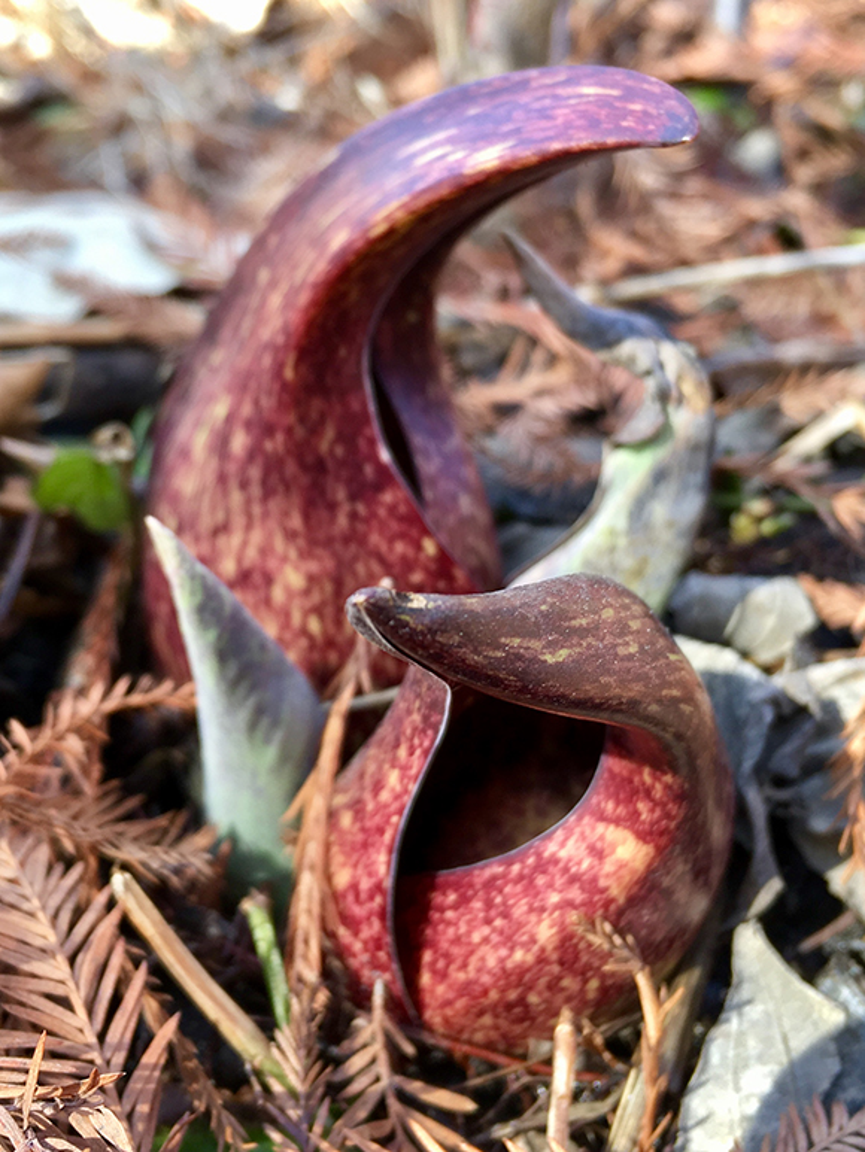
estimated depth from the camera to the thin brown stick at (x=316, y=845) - 24.3 cm.
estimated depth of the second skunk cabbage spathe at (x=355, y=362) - 25.6 cm.
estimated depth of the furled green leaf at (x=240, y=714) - 24.6 cm.
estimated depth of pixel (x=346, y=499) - 26.1 cm.
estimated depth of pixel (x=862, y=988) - 24.9 cm.
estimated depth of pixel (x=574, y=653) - 20.0 cm.
